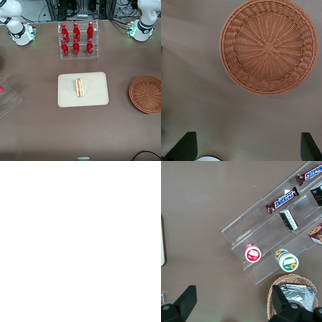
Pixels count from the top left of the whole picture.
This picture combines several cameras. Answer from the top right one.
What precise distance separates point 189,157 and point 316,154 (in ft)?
0.31

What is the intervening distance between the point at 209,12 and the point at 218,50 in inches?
4.87

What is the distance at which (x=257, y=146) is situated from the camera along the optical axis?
2.259ft

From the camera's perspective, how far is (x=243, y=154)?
0.71 m

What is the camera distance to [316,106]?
595 millimetres

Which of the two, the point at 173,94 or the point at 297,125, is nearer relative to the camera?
the point at 297,125

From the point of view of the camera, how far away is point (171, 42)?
633 mm

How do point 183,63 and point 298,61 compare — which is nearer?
point 298,61

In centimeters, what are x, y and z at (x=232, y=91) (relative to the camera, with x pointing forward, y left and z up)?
(64.2, 3.1, -4.1)

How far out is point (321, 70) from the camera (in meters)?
0.56

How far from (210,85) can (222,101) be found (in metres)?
0.07

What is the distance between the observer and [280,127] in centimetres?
64.5

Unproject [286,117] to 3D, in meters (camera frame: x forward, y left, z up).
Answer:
(0.629, -0.162, -0.133)

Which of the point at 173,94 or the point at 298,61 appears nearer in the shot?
the point at 298,61

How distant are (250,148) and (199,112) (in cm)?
24.1

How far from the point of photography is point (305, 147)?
0.414 feet

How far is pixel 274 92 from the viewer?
0.55m
